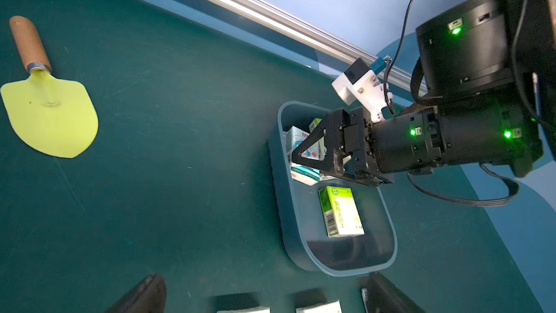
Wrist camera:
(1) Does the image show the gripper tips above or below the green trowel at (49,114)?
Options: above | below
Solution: below
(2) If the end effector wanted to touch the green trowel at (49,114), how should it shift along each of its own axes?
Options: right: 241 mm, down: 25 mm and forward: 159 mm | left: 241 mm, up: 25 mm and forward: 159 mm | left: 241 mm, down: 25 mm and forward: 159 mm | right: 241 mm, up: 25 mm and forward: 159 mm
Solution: left: 241 mm, up: 25 mm and forward: 159 mm
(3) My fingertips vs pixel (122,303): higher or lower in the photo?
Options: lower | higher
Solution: higher
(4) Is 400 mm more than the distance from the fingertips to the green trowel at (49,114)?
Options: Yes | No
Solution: Yes
